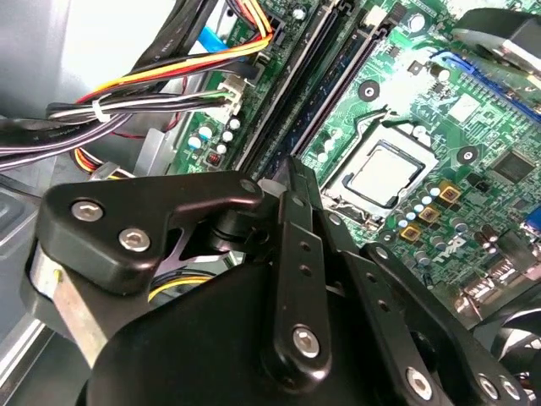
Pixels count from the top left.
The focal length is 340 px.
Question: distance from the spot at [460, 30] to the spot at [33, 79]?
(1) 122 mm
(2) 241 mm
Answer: 2

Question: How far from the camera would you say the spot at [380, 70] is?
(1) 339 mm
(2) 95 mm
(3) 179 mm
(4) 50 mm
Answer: 3

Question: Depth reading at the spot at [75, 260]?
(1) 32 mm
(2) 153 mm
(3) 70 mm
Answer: 3

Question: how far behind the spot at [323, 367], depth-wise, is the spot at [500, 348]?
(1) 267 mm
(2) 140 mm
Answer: 2

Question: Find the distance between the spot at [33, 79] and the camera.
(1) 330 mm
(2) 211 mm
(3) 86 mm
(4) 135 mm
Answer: 2

